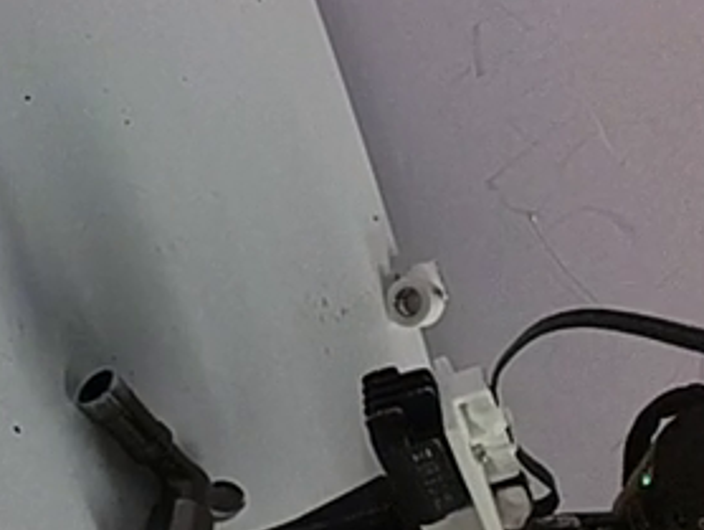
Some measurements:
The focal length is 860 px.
What's the additional depth of the point at <553, 447> compared with the point at <287, 51> in cm?
Answer: 9.8 cm
What's the additional depth of the point at <373, 36> compared with the point at <82, 181> in cm?
Answer: 33.6 cm
What's the distance to the point at <388, 95> from the camera position in cm?
Answer: 72.5 cm
So how far is the point at <287, 51> from the point at <82, 181> in cm?
Answer: 28.1 cm
